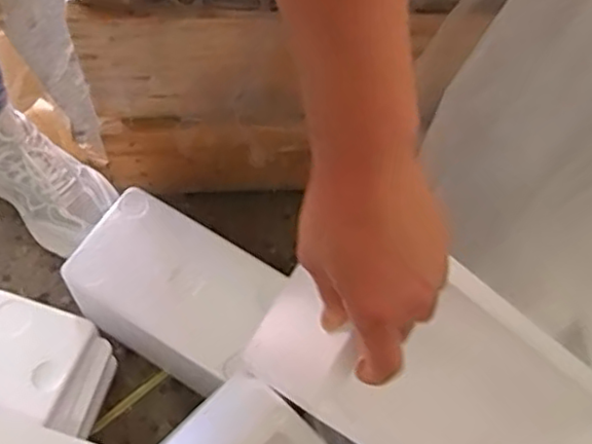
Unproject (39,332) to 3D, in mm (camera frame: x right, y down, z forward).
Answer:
(-256, 110, 672)

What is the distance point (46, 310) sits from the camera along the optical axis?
68.5cm

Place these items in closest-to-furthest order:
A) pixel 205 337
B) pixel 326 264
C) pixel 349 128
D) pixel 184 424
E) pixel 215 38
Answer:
pixel 349 128
pixel 326 264
pixel 184 424
pixel 215 38
pixel 205 337

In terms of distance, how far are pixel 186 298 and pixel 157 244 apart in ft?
0.213

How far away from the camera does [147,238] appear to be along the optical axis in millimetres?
677

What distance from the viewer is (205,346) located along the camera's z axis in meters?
0.639

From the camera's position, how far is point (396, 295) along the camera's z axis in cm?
34.9

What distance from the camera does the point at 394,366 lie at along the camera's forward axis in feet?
1.210

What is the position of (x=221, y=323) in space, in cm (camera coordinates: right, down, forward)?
(-7.1, 9.7, 65.0)

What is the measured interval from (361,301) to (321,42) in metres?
0.133

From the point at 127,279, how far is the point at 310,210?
13.88 inches

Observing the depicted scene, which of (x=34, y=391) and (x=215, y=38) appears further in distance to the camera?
(x=34, y=391)

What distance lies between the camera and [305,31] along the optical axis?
29.8 cm

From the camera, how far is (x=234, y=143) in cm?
72.1

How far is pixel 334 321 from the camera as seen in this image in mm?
402

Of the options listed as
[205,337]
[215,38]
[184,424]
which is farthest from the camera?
[205,337]

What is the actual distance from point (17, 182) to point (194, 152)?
205 millimetres

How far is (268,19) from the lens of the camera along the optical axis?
56.2 cm

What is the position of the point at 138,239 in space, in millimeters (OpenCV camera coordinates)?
(-158, 18, 675)

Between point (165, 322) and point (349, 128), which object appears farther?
point (165, 322)

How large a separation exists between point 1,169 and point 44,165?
1.81 inches

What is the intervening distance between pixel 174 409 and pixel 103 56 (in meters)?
0.382

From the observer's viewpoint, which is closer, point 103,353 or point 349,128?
point 349,128
